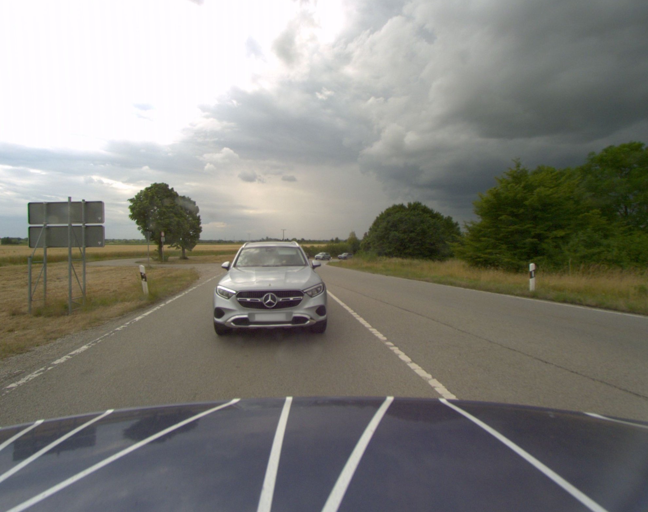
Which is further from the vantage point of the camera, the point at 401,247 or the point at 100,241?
the point at 401,247

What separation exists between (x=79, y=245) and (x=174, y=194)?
2591cm

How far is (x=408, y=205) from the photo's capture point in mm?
46198

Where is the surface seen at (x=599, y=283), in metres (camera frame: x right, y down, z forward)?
(9.00, 0.87, 11.11)

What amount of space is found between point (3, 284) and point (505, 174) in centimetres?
2700

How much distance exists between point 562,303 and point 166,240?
3167 centimetres

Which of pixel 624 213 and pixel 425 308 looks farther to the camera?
pixel 624 213

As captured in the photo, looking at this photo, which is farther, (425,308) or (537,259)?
(537,259)

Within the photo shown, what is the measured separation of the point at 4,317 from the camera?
20.8ft

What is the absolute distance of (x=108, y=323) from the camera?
605 cm

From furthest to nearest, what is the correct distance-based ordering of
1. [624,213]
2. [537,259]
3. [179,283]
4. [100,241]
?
[624,213] → [537,259] → [179,283] → [100,241]

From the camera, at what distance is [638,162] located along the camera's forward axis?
20.2m

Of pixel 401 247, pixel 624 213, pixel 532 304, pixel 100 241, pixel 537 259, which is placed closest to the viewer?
pixel 100 241

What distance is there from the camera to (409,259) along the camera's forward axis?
32165 millimetres

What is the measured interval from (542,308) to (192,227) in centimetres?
3506

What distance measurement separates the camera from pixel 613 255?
1523 centimetres

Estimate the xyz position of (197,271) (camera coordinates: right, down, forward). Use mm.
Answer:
(-9001, 1072, 20030)

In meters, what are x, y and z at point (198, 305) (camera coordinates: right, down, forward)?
(-3.52, 1.39, 7.98)

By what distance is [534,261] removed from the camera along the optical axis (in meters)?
17.4

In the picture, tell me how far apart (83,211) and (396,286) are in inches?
450

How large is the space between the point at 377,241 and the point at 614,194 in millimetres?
20821

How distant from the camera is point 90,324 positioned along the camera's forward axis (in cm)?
599

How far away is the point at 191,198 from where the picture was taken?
36.6 m
